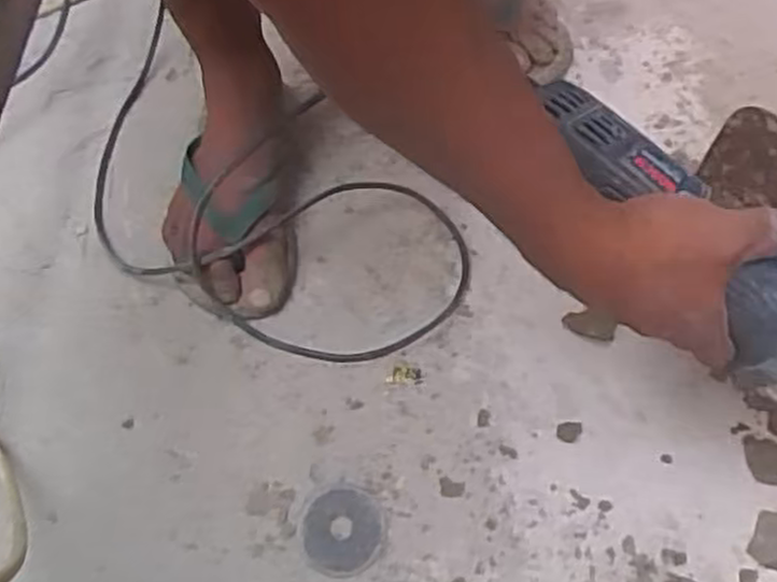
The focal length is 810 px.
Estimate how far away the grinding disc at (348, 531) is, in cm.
57.3
